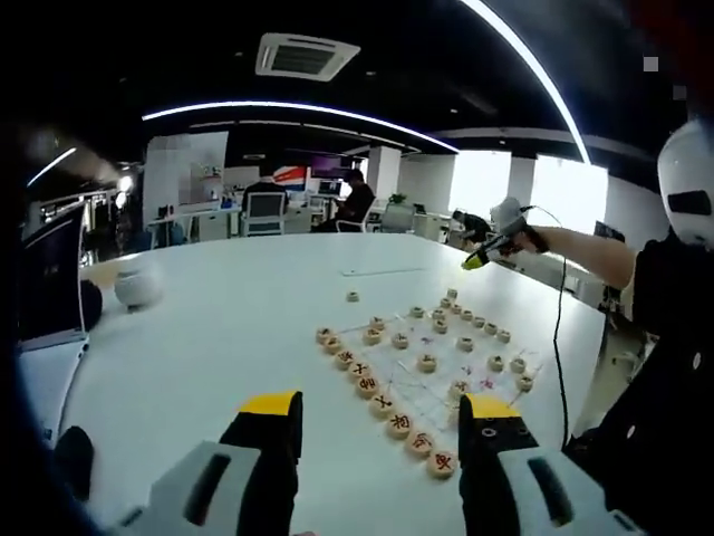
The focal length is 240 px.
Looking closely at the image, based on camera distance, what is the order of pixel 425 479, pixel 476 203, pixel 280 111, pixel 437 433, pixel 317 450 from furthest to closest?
pixel 476 203, pixel 280 111, pixel 437 433, pixel 317 450, pixel 425 479

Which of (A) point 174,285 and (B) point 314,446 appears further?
(A) point 174,285

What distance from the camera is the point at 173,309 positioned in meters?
0.332

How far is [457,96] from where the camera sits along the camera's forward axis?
2.533 metres

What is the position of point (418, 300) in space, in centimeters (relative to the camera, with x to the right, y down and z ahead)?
(9.6, 2.7, 50.3)

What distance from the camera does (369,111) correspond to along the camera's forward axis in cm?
349.9

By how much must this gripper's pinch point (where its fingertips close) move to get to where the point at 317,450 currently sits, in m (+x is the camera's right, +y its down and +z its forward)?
(-0.049, 0.096, 0.048)

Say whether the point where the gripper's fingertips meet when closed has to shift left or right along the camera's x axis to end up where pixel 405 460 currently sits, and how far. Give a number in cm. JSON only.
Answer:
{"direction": "right", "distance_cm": 3.1}

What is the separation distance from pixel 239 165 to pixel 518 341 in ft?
21.131

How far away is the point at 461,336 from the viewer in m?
0.358

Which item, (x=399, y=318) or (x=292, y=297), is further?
(x=292, y=297)

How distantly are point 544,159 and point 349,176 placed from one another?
3736 millimetres

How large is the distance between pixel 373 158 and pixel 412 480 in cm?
679.8

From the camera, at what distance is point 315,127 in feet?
13.794

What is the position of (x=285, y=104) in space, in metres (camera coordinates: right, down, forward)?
(-1.478, -3.047, 2.800)

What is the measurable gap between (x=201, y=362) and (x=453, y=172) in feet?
19.279

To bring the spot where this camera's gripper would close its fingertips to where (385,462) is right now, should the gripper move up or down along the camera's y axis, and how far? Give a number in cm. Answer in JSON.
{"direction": "down", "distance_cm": 10.4}

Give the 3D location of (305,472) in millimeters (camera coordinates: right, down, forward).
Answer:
(-58, 155, 148)

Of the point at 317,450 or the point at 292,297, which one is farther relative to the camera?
the point at 292,297

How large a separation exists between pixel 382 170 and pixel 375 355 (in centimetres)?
635.7

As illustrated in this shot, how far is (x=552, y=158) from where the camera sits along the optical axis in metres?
2.943

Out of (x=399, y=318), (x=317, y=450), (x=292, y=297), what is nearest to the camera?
(x=317, y=450)

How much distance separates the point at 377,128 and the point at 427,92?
2107mm

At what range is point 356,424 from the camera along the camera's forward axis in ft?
0.677

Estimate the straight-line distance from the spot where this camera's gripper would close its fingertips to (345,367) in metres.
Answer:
0.168

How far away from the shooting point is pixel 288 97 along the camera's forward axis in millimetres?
2729

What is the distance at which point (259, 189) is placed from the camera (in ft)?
7.380
